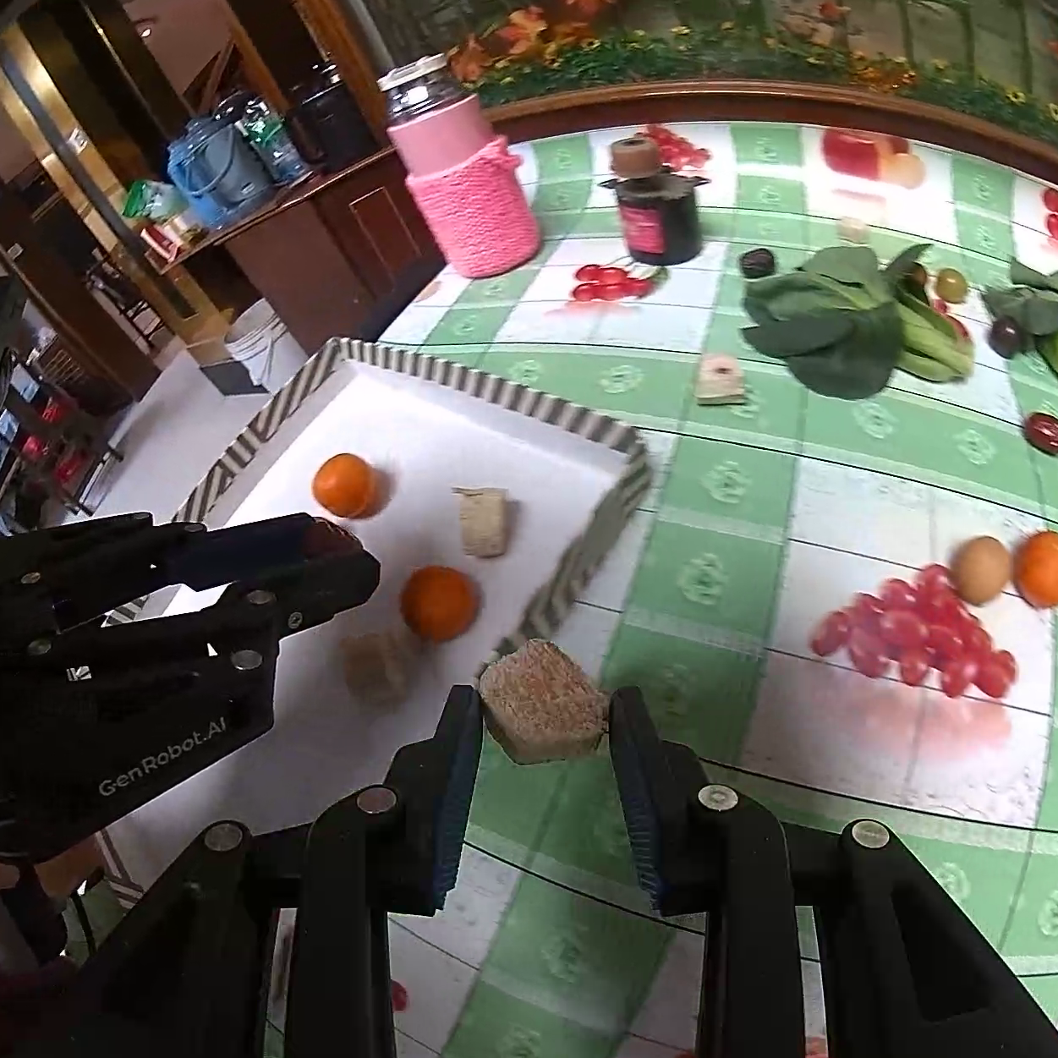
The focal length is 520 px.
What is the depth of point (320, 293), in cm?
127.4
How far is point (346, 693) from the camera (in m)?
0.217
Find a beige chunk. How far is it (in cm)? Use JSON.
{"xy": [544, 704], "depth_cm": 11.6}
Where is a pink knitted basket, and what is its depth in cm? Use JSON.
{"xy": [478, 211], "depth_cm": 30.8}
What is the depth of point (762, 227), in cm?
31.3
